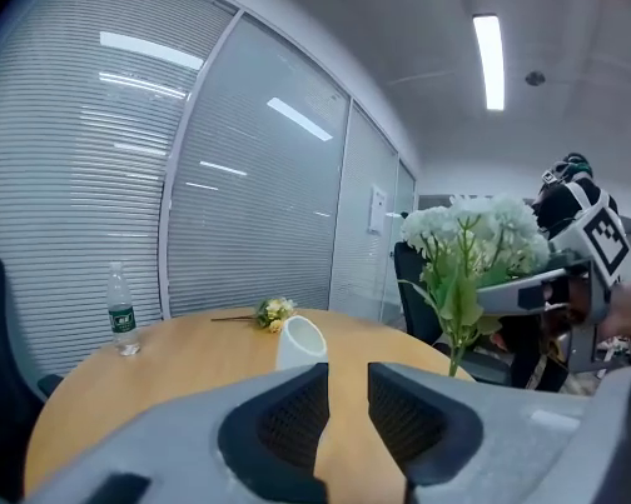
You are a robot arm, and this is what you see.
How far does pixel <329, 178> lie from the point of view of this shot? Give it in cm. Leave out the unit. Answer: 136.6
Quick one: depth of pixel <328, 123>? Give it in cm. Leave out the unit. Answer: 129.0
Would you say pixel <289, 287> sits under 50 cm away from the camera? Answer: no
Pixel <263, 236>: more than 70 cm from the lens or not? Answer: yes
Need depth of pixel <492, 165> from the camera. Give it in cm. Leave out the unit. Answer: 216.5
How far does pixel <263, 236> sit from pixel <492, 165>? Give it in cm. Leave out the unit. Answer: 358.3
